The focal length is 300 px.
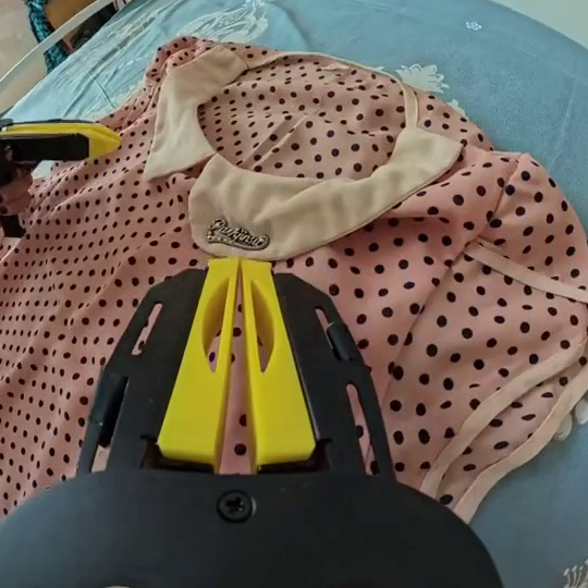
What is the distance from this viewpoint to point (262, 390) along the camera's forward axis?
0.074m

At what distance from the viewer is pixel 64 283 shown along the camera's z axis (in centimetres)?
27.1

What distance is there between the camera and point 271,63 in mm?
344

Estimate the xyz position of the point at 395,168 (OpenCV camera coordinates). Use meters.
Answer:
(0.090, -0.105, 0.244)

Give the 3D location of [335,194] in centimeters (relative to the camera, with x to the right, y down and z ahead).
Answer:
(3.6, -8.0, 24.2)

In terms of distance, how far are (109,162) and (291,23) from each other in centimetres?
37.5

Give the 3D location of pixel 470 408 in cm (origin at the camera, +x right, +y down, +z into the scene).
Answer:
(12.1, 7.6, 18.3)

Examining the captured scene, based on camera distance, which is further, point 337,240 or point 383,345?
point 337,240

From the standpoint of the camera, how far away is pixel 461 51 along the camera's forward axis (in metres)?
0.293

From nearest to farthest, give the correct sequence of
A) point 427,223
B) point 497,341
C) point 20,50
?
point 497,341, point 427,223, point 20,50

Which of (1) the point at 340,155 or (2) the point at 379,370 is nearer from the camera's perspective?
(2) the point at 379,370

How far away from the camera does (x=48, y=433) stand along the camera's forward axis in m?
0.213

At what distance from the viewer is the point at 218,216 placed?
262 mm

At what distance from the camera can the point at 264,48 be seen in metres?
0.340

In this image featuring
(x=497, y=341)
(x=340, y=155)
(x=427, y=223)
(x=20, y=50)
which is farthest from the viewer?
(x=20, y=50)

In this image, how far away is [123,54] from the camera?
20.18 inches

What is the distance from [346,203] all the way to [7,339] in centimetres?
41.4

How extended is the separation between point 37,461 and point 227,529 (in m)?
0.311

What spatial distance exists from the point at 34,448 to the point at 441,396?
14.32 inches

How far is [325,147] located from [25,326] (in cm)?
38.7

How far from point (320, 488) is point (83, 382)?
0.263 metres

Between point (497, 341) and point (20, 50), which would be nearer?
point (497, 341)

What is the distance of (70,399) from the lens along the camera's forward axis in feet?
0.724
